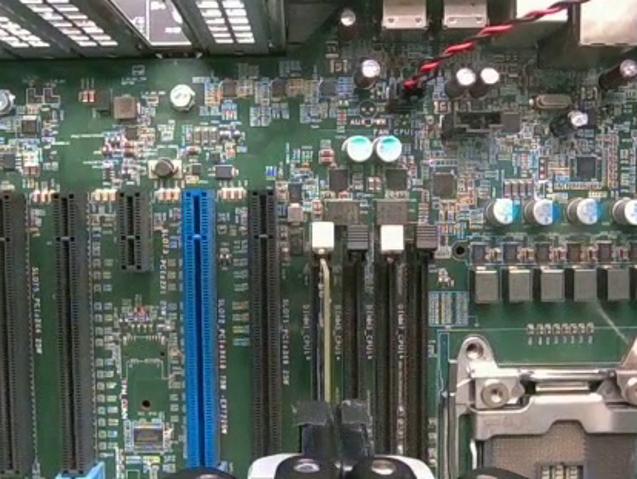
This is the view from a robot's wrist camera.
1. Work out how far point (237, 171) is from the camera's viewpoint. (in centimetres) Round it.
Somewhere near 20 centimetres.
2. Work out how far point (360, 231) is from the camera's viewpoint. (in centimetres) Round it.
Somewhere near 18 centimetres.
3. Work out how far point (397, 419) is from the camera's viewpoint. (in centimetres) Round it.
Somewhere near 20 centimetres.
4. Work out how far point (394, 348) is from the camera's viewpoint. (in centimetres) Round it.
Somewhere near 20 centimetres.
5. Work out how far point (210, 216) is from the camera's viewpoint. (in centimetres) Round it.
Somewhere near 19 centimetres.
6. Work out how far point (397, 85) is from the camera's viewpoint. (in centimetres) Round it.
Somewhere near 18 centimetres.
